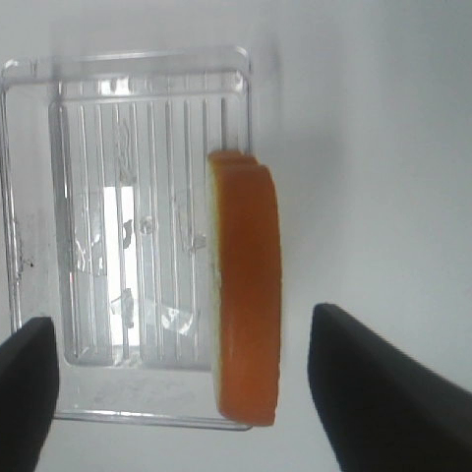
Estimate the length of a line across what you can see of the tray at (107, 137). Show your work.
Actual size ≈ 23.2 cm
Opposite edges: (122, 54), (127, 421)
Apparent size = √((127 − 122)² + (421 − 54)²) = 367 px
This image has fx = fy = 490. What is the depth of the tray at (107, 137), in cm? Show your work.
Distance = focal length × actual size / apparent size = 490 × 23.2 / 367 = 31.0 cm
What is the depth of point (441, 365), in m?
0.285
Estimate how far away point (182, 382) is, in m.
0.314
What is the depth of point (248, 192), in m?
0.159
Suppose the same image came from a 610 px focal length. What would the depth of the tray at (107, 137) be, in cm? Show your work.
Distance = focal length × actual size / apparent size = 610 × 23.2 / 367 = 38.6 cm
